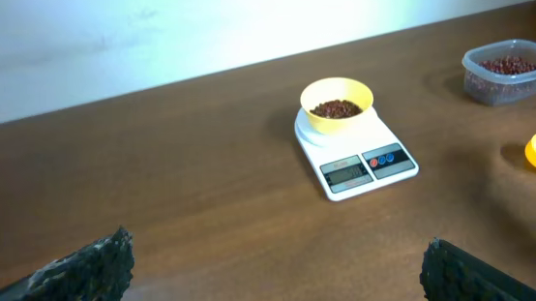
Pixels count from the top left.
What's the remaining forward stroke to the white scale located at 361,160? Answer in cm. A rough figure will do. 37 cm
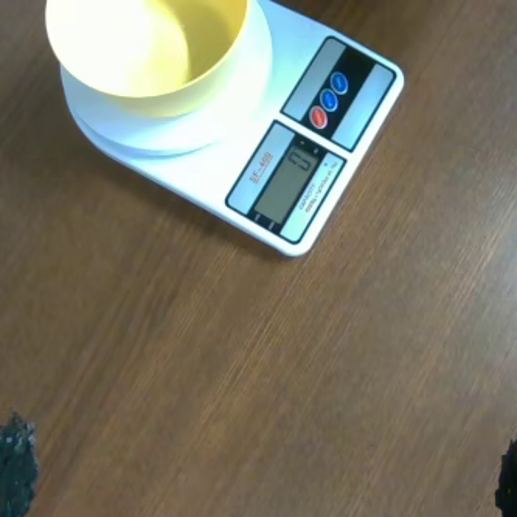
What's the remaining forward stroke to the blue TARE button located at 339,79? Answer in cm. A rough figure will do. 30 cm
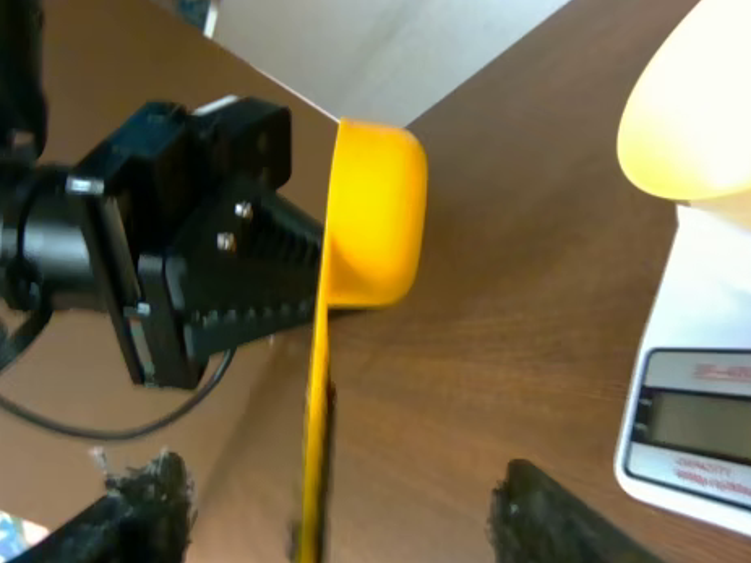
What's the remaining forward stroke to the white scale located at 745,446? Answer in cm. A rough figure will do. 7 cm
